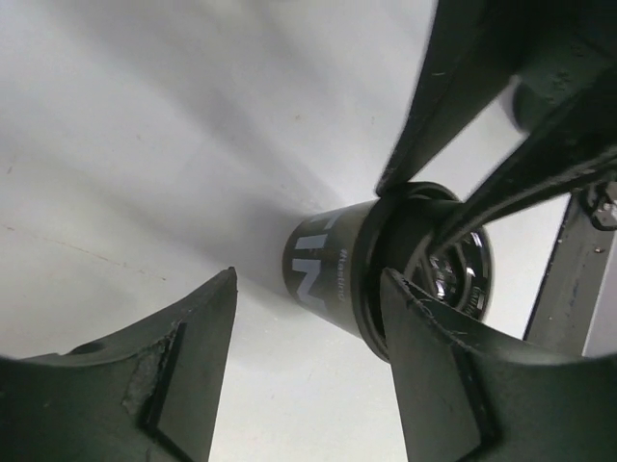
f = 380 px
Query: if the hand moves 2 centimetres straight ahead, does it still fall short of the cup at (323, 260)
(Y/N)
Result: Y.
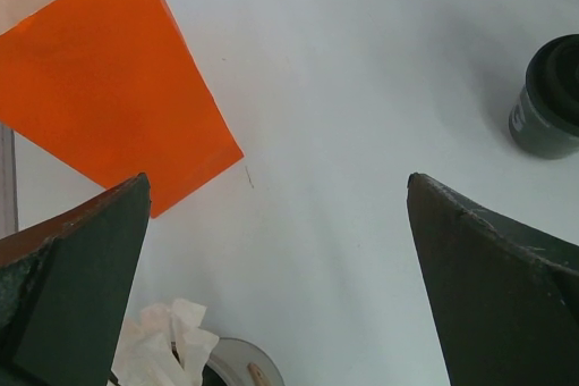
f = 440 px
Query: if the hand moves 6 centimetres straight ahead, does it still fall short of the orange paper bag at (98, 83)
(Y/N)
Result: Y.
